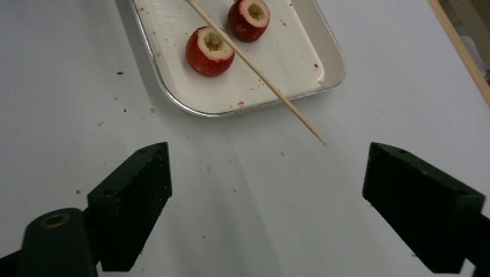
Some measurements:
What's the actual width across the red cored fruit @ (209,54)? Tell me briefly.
2.8 centimeters
